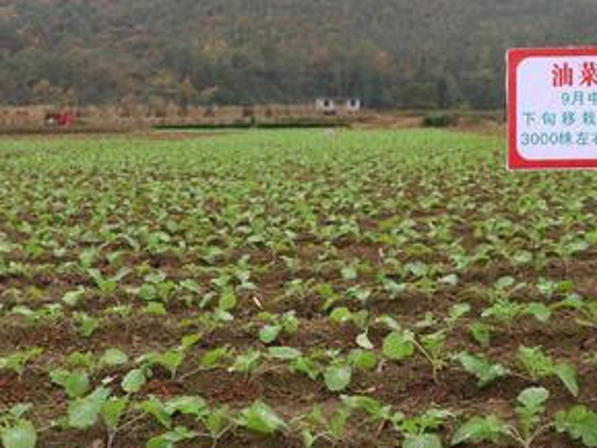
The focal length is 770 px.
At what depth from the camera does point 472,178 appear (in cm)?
1453

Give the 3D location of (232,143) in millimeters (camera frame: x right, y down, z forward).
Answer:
(-2788, -3435, 32546)

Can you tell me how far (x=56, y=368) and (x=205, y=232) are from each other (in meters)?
4.62

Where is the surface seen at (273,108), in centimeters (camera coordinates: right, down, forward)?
(-244, -1147, 7562)

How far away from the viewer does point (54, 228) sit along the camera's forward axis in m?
9.09

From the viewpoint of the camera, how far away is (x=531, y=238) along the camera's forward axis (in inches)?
301

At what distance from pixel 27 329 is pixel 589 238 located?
16.4ft

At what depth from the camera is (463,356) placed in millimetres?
3864

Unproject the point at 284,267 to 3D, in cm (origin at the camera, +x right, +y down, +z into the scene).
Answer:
(-13, 38, 699)

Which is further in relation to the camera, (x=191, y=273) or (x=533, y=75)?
(x=191, y=273)

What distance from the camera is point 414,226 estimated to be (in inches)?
355

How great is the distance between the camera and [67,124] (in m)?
54.9

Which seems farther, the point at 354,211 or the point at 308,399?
the point at 354,211

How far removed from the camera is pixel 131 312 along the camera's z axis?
5422 mm

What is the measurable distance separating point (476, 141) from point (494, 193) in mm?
21456

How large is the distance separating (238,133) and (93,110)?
20.6 meters

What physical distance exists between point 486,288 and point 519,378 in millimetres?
1964

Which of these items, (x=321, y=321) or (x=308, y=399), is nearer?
(x=308, y=399)

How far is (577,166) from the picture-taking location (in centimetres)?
333

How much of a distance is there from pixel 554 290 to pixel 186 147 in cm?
2545

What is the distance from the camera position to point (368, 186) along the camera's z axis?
13.5 m

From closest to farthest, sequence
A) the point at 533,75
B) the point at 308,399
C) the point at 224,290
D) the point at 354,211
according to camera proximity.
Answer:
the point at 533,75, the point at 308,399, the point at 224,290, the point at 354,211

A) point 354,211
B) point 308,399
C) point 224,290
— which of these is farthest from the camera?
point 354,211
